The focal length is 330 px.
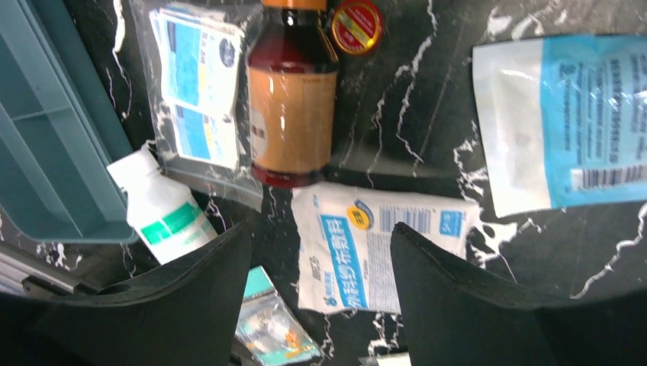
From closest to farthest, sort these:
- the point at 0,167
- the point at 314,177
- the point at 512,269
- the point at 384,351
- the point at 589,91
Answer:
the point at 589,91 → the point at 314,177 → the point at 512,269 → the point at 384,351 → the point at 0,167

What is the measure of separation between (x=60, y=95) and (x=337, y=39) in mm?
222

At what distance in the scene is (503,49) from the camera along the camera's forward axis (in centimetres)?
14.5

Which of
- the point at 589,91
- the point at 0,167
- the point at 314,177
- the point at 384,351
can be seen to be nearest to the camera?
the point at 589,91

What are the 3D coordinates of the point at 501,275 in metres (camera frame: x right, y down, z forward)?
(0.110, 0.056, 0.204)

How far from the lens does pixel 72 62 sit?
0.688 ft

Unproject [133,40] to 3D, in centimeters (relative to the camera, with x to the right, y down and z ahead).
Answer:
(-12.1, -9.3, 20.9)

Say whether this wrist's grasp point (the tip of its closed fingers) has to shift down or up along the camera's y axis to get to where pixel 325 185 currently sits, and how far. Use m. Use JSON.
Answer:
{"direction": "up", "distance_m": 0.019}

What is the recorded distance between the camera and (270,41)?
0.478 feet

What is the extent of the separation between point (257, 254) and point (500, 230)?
173mm

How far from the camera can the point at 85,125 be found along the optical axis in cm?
21.6

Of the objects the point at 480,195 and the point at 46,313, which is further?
the point at 480,195

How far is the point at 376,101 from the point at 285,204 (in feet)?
0.31

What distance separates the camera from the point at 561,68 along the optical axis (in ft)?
0.44

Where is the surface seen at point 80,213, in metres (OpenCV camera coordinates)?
(-0.210, 0.023, 0.282)

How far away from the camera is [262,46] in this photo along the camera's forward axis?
0.15 meters

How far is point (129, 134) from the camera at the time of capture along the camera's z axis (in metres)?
0.25

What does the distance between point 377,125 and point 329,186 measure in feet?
0.15

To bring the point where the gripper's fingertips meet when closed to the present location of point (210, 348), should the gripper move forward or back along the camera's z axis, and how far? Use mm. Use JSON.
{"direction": "back", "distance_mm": 52}

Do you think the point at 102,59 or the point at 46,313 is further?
the point at 102,59

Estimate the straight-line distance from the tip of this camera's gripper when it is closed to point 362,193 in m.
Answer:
0.05

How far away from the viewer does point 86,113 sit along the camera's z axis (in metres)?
0.21

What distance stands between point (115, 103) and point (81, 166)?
0.08 m

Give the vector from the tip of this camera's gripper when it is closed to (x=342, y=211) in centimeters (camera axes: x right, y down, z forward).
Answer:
(1.3, -0.4, 4.9)

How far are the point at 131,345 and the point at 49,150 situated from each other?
282 millimetres

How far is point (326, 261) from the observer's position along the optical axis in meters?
0.22

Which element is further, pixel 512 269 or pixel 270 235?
pixel 270 235
